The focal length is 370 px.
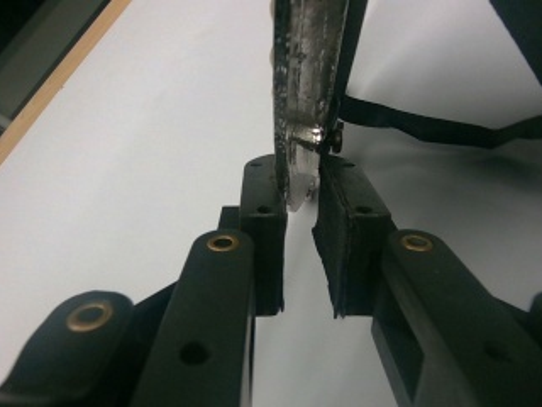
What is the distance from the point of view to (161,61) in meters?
0.28

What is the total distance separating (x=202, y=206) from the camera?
0.641 feet

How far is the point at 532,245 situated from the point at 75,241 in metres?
0.23

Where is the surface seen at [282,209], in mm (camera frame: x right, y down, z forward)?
(3, 1, 86)

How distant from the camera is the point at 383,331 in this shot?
7.9 centimetres

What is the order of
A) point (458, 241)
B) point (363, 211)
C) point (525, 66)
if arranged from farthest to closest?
point (525, 66) > point (458, 241) > point (363, 211)

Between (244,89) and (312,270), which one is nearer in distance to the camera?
(312,270)

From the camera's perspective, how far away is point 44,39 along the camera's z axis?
56.92 inches

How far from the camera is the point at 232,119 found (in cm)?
21.7

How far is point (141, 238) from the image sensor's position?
0.20 m

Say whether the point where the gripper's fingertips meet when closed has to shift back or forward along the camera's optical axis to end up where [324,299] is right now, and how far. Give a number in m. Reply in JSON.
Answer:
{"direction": "forward", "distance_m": 0.038}

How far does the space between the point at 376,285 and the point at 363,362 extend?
0.192 ft

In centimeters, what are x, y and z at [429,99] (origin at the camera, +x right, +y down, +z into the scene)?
(7.3, -4.8, 16.7)

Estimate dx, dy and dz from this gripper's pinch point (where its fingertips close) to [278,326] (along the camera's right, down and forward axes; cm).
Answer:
(-0.3, 5.4, 4.0)

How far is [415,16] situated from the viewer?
7.70 inches

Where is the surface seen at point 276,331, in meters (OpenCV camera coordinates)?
(0.002, 0.051, 0.147)

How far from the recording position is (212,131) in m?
0.22

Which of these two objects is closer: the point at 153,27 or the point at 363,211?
the point at 363,211

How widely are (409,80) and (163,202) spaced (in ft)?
0.47

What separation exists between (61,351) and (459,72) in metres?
0.18

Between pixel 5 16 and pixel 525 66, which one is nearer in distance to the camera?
pixel 525 66

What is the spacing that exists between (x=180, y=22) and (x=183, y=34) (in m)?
0.02

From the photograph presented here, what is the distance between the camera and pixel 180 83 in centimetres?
25.9

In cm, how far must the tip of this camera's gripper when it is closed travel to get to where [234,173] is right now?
9.3

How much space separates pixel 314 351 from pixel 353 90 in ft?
0.42

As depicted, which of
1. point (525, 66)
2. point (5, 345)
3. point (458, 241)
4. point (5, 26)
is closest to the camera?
point (458, 241)

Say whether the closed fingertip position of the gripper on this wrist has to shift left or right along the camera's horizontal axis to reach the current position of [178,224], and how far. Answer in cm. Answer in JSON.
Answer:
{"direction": "left", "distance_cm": 5.5}
